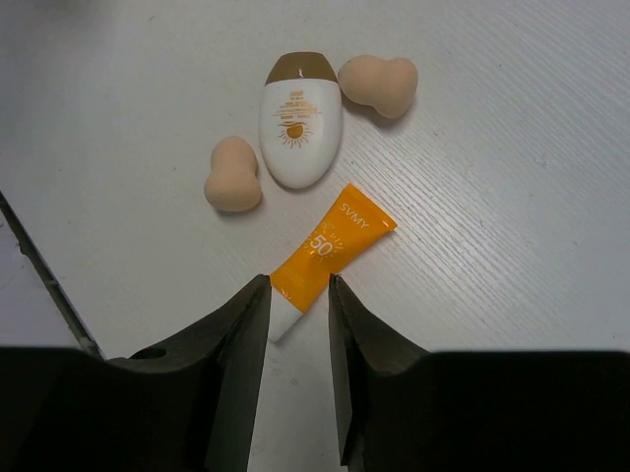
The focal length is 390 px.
Operator: If the photo were flipped upside down, which of the orange white-capped tube at pixel (330, 246) or the brown cap at pixel (302, 67) would end up nearer the bottom edge?
Robot: the brown cap
Operator: If objects were handed over in order from the top of the image to the bottom, which of the brown cap at pixel (302, 67) or the orange white-capped tube at pixel (330, 246) would be handed over last?
Robot: the orange white-capped tube
